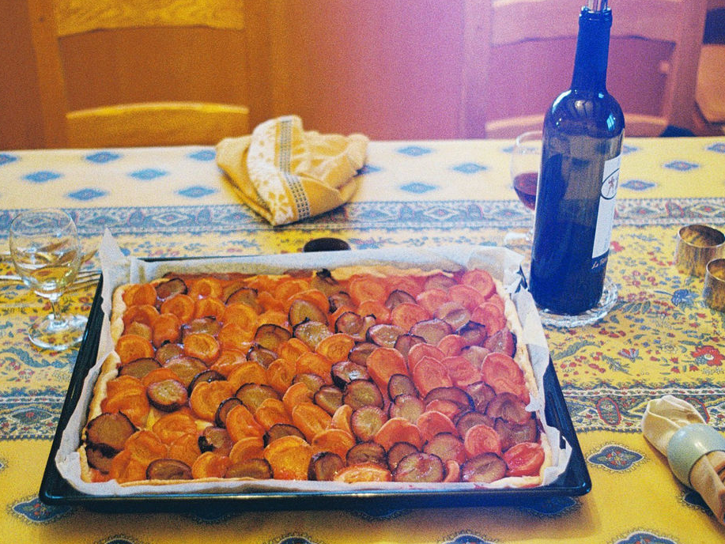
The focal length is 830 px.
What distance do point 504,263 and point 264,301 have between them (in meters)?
0.33

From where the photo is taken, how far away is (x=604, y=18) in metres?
0.91

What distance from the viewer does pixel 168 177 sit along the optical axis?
1.53m

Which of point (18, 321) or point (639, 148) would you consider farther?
point (639, 148)

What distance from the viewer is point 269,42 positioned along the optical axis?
1.92m

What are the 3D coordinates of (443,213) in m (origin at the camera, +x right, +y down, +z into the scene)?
(0.13, -0.10, 1.40)

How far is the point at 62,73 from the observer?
178 cm

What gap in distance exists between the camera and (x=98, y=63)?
3.11 m

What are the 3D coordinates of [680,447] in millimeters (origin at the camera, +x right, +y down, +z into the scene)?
(326, 180, 869)

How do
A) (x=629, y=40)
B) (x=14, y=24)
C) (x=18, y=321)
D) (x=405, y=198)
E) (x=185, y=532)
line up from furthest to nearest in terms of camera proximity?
1. (x=629, y=40)
2. (x=14, y=24)
3. (x=405, y=198)
4. (x=18, y=321)
5. (x=185, y=532)

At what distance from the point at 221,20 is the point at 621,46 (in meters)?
2.44

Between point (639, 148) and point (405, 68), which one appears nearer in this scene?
point (639, 148)

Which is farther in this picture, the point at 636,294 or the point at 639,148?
the point at 639,148

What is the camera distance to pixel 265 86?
197cm

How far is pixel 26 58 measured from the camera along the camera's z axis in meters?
3.06

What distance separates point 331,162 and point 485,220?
0.29 m

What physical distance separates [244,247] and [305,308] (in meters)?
0.28

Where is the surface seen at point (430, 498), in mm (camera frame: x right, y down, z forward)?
(65, 217, 796)

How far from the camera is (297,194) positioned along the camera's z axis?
1.37 meters

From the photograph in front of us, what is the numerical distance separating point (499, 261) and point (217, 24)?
983 mm

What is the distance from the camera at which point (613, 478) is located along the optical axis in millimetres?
879

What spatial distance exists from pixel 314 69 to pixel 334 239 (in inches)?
78.8

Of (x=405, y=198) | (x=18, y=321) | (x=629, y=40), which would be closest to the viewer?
(x=18, y=321)
